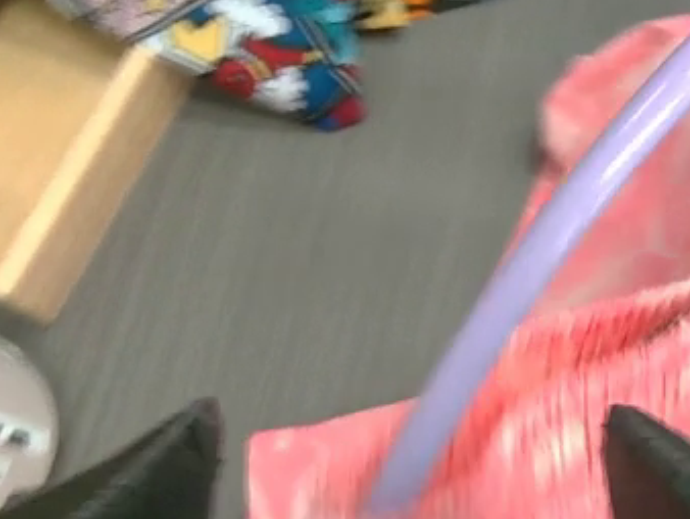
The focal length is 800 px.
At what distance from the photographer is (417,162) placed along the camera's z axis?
1.720ft

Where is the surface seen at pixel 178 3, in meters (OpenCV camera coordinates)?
(-0.102, -0.159, 0.528)

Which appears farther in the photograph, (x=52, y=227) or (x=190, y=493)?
(x=52, y=227)

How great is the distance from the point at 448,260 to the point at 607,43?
0.628 ft

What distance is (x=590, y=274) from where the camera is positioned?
0.44m

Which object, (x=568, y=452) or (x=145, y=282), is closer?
(x=568, y=452)

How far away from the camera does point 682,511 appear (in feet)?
0.33

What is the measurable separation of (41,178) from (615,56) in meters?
0.38

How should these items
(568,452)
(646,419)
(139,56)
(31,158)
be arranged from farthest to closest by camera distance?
(31,158) > (139,56) > (568,452) > (646,419)

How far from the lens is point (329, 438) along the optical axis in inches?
17.10

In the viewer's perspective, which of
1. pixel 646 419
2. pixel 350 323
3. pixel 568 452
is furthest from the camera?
pixel 350 323

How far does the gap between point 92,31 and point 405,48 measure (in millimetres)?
220

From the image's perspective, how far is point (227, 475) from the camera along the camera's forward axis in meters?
0.46

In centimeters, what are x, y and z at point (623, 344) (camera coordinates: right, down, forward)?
(6.7, 2.0, 18.7)

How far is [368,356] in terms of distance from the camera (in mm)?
478

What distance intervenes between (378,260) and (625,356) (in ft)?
1.05

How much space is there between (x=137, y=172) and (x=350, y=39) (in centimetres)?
16.4

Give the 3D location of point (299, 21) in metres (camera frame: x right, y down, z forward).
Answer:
(-0.027, -0.148, 0.519)

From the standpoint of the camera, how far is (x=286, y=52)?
52.1 cm

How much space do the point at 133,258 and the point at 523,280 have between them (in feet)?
1.33

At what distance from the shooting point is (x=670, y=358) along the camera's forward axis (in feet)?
0.60

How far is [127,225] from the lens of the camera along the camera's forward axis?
0.54 meters

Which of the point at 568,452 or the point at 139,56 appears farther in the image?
the point at 139,56
